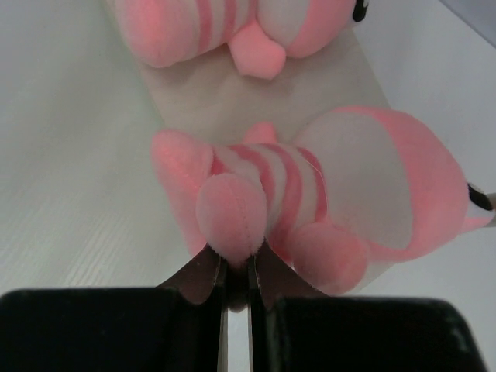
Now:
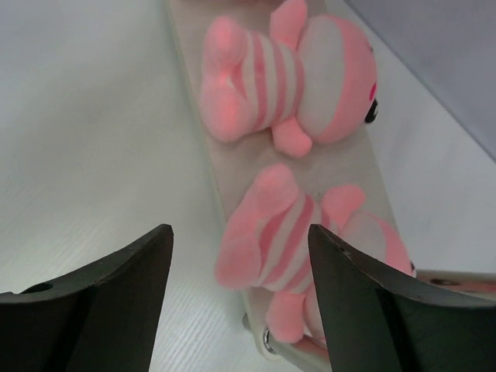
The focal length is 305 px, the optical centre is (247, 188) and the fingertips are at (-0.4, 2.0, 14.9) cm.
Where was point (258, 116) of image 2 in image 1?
[201, 27]
